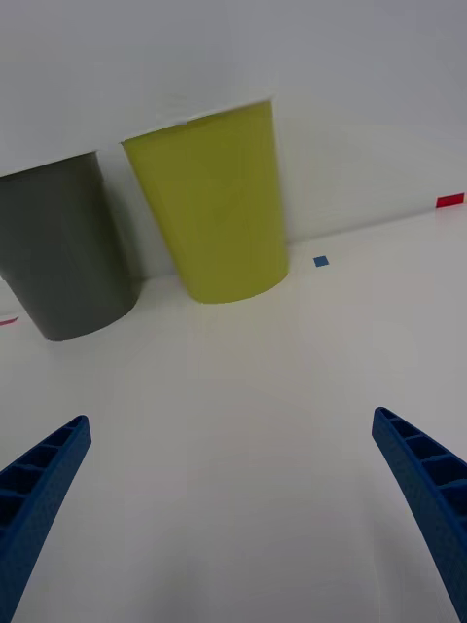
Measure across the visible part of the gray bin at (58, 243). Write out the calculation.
Actual span: about 22.7 cm
Edge pixels: (34, 170), (85, 334)
Span in pixels = sqrt((85 - 34)^2 + (334 - 170)^2) = 172 px
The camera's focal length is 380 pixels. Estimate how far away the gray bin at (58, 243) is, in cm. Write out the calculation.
Distance = focal length * actual span / span in pixels = 380 * 22.7 / 172 = 50.2 cm
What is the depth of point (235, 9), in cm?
50.3
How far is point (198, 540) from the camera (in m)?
0.232
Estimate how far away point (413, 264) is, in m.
0.481
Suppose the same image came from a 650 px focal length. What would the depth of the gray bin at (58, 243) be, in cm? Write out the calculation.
Distance = focal length * actual span / span in pixels = 650 * 22.7 / 172 = 85.8 cm
